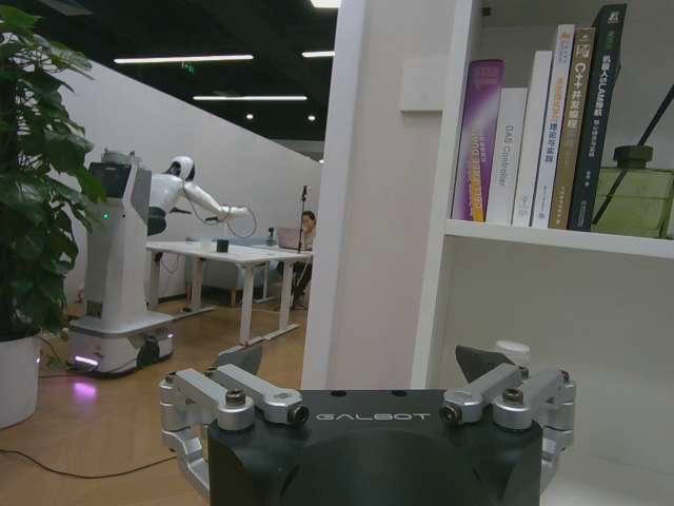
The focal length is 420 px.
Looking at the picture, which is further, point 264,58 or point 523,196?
point 264,58

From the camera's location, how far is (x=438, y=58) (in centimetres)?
71.4

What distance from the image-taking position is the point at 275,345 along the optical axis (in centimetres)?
351.0

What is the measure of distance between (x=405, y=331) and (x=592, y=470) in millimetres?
351

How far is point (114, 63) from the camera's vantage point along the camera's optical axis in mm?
6774

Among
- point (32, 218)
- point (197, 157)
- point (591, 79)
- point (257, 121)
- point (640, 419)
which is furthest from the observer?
point (257, 121)

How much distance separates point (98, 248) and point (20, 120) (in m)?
0.817

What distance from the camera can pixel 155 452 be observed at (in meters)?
1.804

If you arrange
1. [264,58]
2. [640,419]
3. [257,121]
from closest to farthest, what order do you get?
[640,419]
[264,58]
[257,121]

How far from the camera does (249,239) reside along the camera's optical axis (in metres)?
4.464

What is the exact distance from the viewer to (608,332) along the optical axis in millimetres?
643

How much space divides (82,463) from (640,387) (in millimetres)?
1957

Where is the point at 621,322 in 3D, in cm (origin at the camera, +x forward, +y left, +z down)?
(63.6, -44.1, 10.0)

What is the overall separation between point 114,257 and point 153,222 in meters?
0.379

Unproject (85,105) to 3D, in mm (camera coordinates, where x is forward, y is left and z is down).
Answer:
(3498, 2150, -1296)

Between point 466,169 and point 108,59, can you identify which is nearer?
point 466,169

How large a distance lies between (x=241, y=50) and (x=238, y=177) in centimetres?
236.9

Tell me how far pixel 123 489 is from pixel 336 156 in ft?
5.089

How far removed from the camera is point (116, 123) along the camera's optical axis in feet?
12.351

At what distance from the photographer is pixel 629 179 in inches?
20.40

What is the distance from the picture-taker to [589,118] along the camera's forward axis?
47.6cm

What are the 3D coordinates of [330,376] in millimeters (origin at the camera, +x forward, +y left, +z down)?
(820, 15, 236)

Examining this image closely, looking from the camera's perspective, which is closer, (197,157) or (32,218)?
(32,218)
